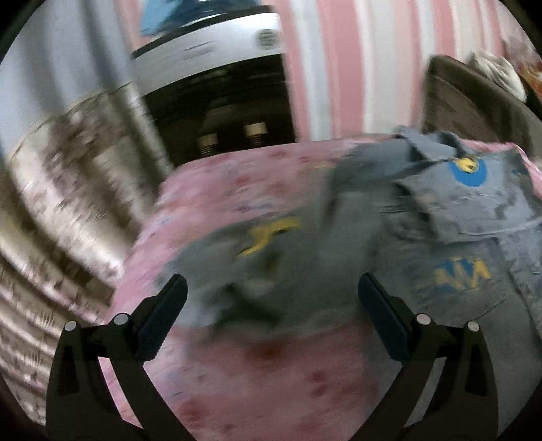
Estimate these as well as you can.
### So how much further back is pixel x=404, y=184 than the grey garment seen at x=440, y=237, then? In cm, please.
4.0

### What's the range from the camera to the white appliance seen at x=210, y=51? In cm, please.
32.1

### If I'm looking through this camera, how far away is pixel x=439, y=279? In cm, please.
14.3

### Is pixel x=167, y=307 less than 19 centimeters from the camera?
Yep.

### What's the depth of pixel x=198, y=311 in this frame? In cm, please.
16.2

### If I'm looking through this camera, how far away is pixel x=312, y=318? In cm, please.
15.4

